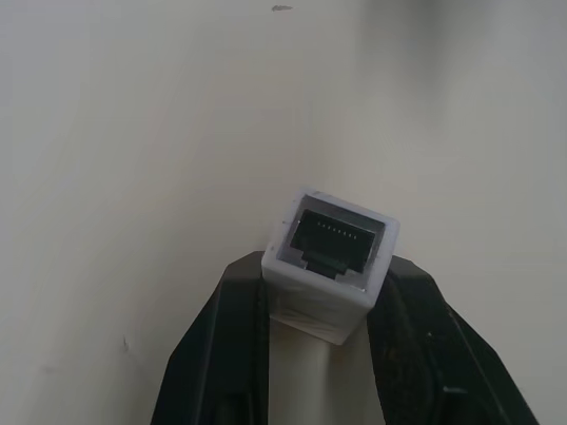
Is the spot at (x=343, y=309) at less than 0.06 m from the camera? No.
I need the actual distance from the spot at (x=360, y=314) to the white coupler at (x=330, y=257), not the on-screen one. Approximately 0.013 m.
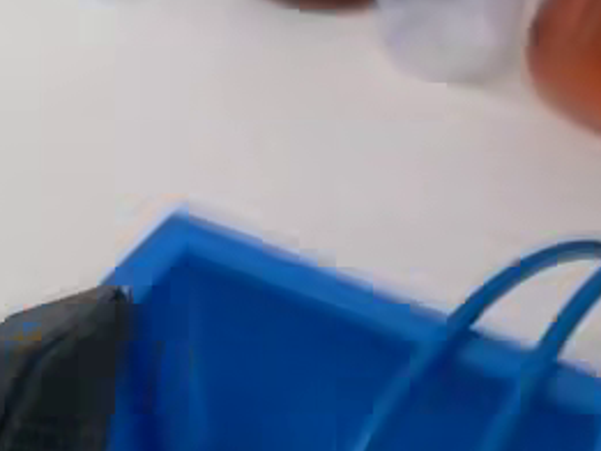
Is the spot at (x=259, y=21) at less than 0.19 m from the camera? No.
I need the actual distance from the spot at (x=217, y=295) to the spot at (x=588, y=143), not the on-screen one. Approximately 0.234 m.
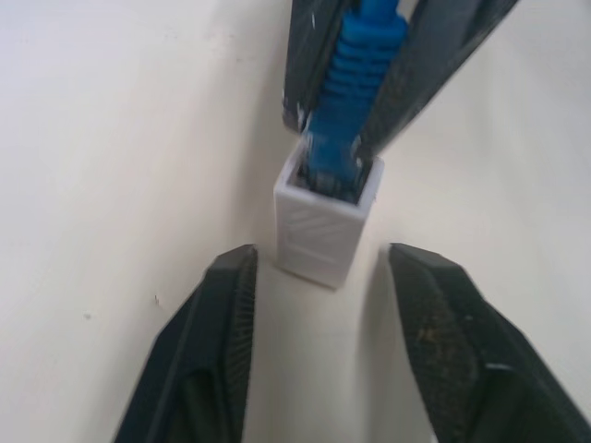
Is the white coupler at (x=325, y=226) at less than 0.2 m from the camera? Yes.
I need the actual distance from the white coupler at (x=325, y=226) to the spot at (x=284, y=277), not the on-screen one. Approximately 0.027 m.
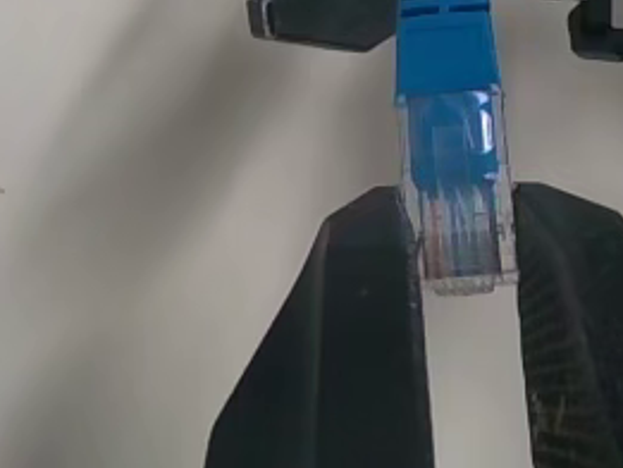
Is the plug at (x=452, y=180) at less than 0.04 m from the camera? No.
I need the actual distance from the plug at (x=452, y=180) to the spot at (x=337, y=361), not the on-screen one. Approximately 0.033 m.
